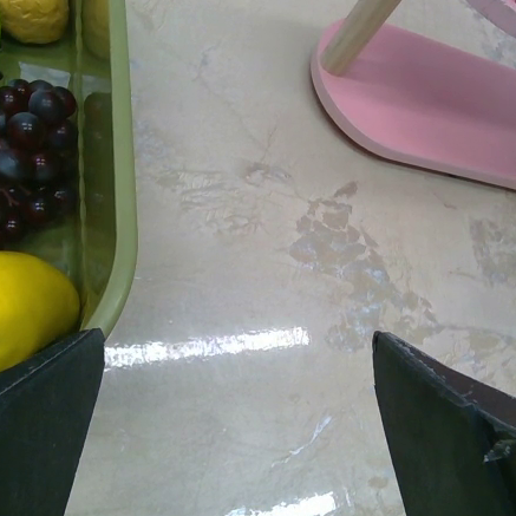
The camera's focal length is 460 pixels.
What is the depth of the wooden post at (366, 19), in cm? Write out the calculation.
Actual size ≈ 2.8 cm
Edges: (353, 8), (378, 28)
Size in the image = √((378 - 353)² + (28 - 8)²) = 32 px
Distance = focal length × actual size / size in the image = 460 × 2.8 / 32 = 40.2 cm
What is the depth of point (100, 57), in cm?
23.5
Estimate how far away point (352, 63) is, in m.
0.459
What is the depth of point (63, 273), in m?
0.279
